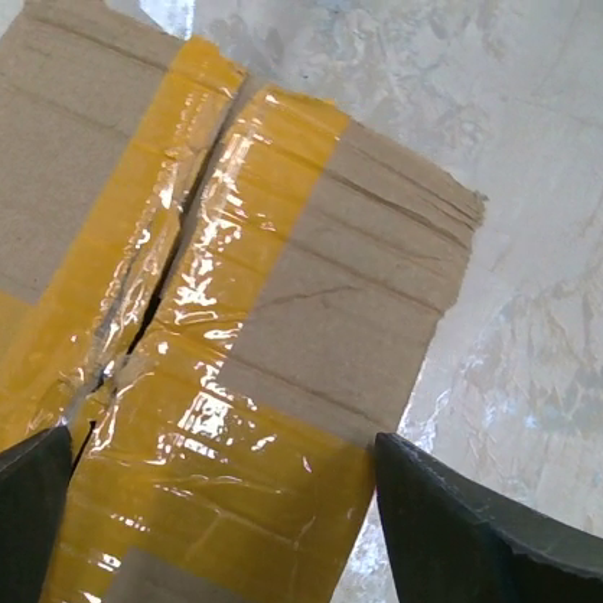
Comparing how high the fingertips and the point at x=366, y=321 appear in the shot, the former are lower.
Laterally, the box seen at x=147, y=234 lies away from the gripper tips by 2.1 centimeters left.
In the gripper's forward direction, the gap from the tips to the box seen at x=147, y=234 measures 4.9 centimeters.
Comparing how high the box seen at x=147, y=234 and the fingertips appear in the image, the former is higher.
